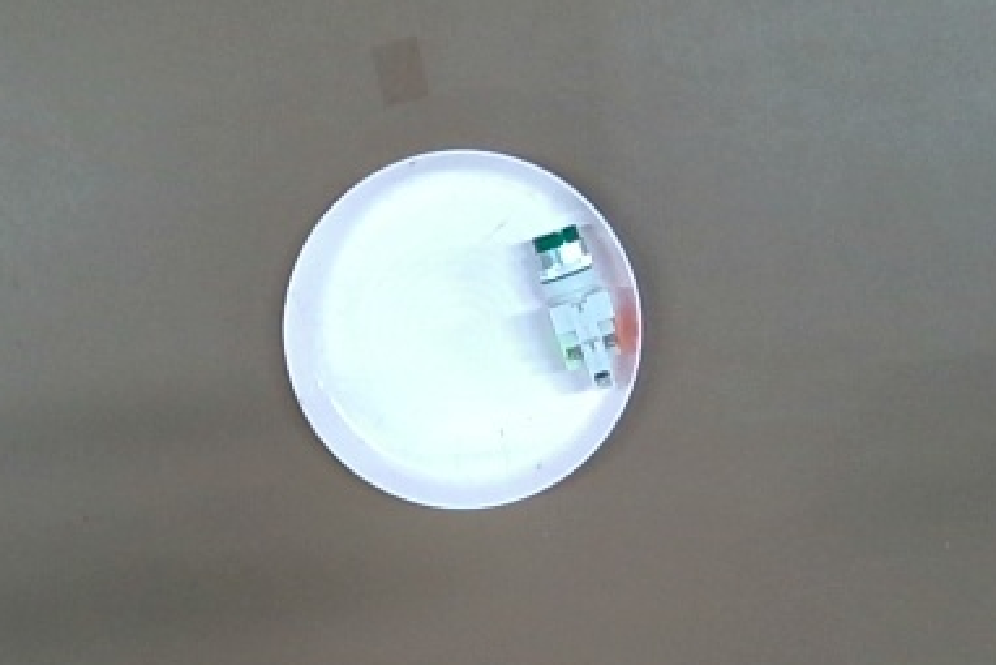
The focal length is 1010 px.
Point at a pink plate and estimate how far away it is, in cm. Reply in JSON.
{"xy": [465, 329], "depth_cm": 53.6}
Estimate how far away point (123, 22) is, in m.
0.51
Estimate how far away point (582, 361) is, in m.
0.51
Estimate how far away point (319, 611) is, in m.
0.58
